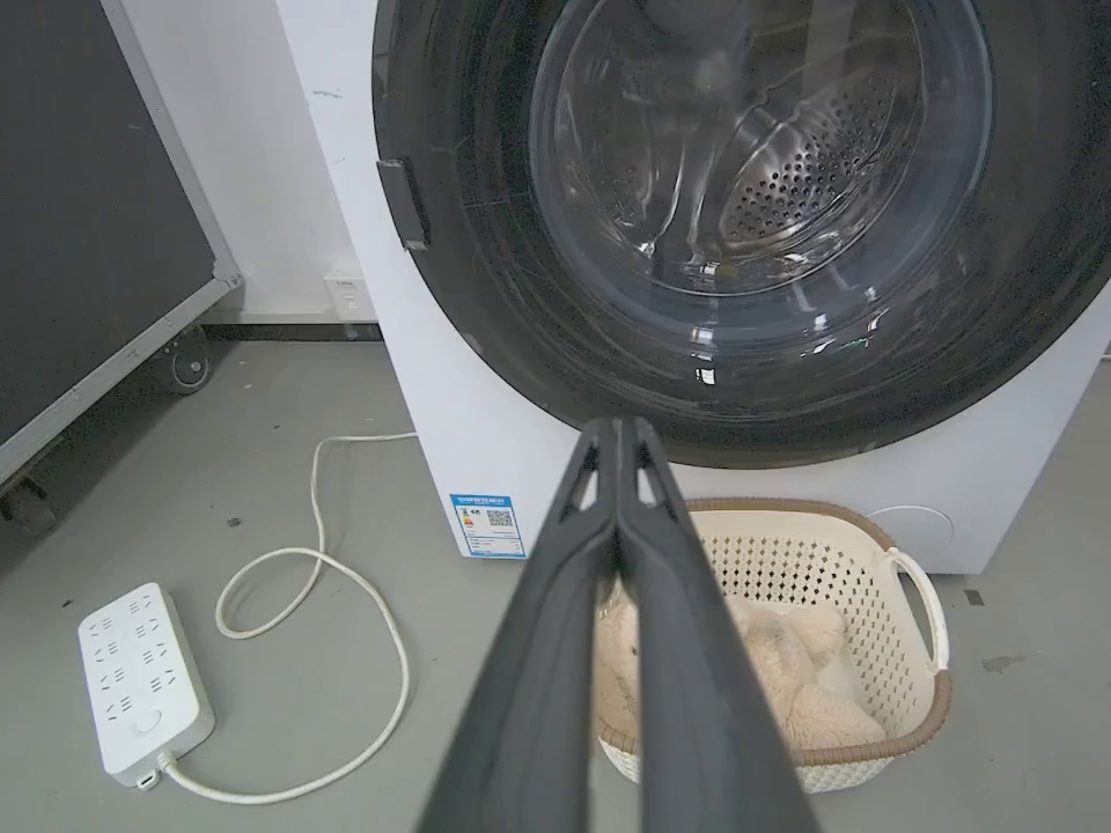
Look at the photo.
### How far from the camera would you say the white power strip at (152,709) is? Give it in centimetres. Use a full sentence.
Along the camera's viewing axis, the white power strip at (152,709) is 56.3 centimetres out.

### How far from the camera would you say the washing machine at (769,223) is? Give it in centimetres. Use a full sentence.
Along the camera's viewing axis, the washing machine at (769,223) is 45.3 centimetres out.

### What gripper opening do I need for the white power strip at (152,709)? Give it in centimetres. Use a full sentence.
The span of the white power strip at (152,709) from edge to edge is 11.2 centimetres.

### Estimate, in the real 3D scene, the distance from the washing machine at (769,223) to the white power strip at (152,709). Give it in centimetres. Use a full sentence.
Going straight from the washing machine at (769,223) to the white power strip at (152,709) covers 77.4 centimetres.

